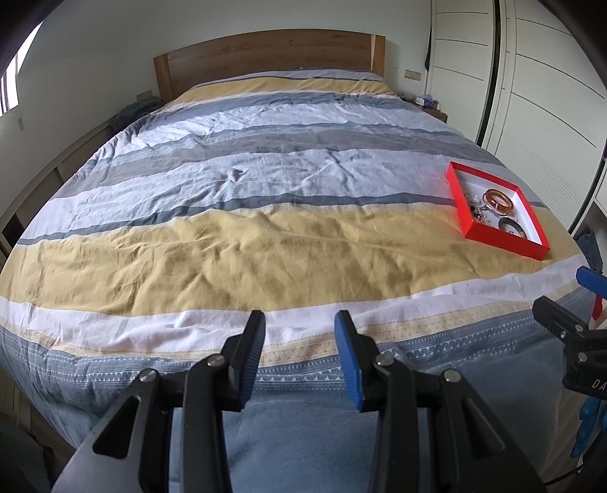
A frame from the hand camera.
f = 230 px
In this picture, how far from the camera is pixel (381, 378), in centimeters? 7.0
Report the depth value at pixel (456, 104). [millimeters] 1233
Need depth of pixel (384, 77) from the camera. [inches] 58.7
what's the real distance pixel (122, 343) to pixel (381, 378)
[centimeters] 26.6
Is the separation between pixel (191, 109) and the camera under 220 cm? Yep
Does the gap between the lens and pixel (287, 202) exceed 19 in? Nope
